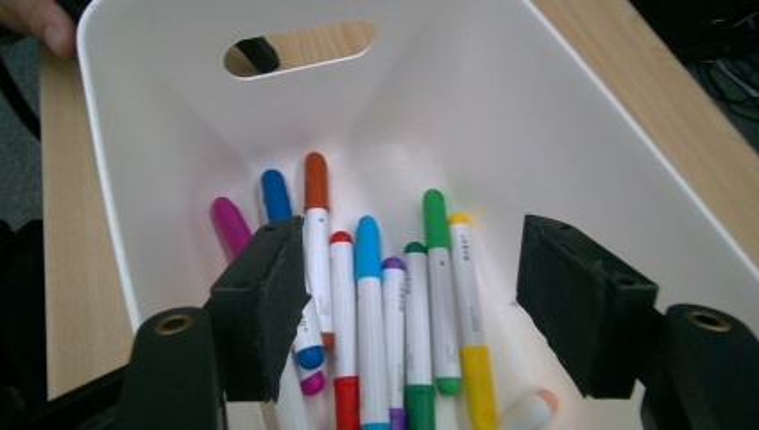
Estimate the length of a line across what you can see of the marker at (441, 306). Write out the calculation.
Real span ~ 13.1 cm
Opposite edges: (432, 190), (449, 395)
Span in the image = sqrt((449 - 432)**2 + (395 - 190)**2) = 206 px
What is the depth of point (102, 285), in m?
0.232
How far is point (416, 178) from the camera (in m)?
0.293
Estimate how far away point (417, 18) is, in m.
0.215
